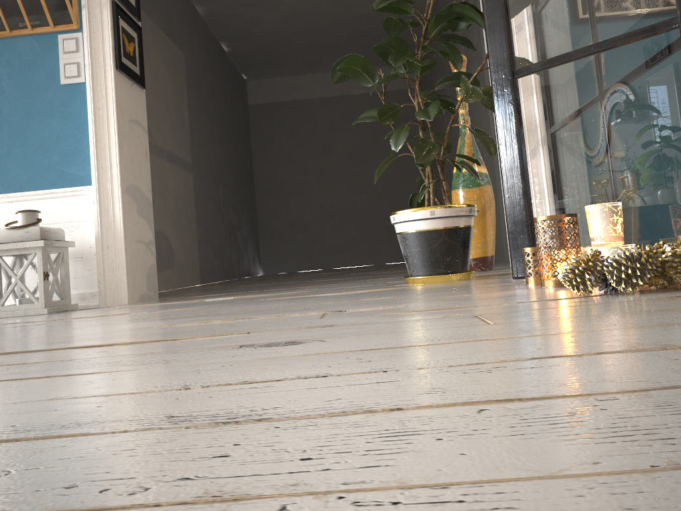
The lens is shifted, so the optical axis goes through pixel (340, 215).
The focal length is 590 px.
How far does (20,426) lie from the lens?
525mm

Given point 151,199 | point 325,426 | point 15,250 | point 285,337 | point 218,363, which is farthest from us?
point 151,199

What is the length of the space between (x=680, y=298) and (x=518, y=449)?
0.85 m

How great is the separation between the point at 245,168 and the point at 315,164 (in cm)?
115

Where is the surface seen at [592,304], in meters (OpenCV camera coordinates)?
(0.46, 0.16, 1.08)

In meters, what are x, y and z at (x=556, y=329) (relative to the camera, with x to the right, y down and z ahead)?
(0.30, 0.16, 0.81)

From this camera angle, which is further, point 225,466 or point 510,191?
point 510,191

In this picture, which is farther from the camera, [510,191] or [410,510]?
[510,191]

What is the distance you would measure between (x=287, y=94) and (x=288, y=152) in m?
0.90

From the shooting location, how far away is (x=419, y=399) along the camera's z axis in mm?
488

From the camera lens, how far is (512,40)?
188 cm

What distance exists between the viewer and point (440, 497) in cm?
29

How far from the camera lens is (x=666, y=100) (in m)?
1.56

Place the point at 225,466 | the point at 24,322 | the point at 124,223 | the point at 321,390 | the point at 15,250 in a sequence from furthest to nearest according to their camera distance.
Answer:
1. the point at 124,223
2. the point at 15,250
3. the point at 24,322
4. the point at 321,390
5. the point at 225,466

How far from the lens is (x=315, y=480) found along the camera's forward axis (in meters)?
0.33

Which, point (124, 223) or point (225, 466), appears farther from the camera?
point (124, 223)

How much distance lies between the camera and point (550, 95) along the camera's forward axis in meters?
1.79

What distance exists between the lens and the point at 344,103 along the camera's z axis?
9011 millimetres

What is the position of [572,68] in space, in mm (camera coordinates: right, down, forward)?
(686, -434, 1738)

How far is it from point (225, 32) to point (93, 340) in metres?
6.54

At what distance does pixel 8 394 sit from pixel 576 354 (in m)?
0.65

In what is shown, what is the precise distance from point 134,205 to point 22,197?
1.75 ft

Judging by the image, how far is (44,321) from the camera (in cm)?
206
